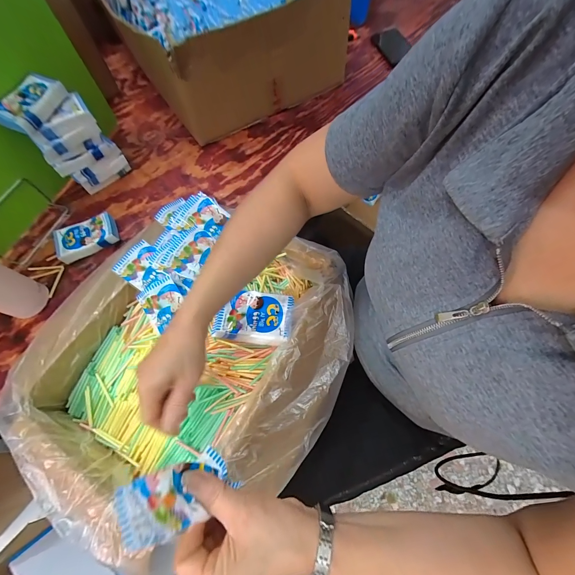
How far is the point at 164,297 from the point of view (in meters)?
0.42

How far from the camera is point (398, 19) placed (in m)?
0.89

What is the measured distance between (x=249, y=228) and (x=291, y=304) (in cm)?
15.2

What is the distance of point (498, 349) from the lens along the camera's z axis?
19.1 cm

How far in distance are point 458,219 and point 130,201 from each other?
64.6cm

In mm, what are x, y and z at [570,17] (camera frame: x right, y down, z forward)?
(146, -140, 145)

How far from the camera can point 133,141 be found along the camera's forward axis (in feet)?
2.38

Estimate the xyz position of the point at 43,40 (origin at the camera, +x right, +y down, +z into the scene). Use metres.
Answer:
(-0.523, -0.530, 0.601)

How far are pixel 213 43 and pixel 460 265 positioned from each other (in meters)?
0.60

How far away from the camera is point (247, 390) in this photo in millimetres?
394

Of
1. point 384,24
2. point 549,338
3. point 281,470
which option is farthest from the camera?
point 384,24

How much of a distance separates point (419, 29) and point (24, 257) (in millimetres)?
1212

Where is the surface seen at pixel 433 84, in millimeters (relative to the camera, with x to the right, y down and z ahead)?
(98, -136, 188)

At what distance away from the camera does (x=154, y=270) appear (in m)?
0.44

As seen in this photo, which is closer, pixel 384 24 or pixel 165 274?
pixel 165 274

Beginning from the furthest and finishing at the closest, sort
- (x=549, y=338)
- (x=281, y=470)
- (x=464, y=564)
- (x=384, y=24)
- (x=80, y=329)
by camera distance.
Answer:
1. (x=384, y=24)
2. (x=80, y=329)
3. (x=281, y=470)
4. (x=464, y=564)
5. (x=549, y=338)

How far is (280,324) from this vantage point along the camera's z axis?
1.337 ft

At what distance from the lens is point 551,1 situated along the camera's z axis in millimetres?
146

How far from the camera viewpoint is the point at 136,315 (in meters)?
0.46

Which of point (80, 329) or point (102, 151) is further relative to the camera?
point (102, 151)

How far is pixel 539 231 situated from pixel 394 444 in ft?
1.37

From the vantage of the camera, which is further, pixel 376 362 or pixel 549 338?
pixel 376 362

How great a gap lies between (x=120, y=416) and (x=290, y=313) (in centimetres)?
30.1
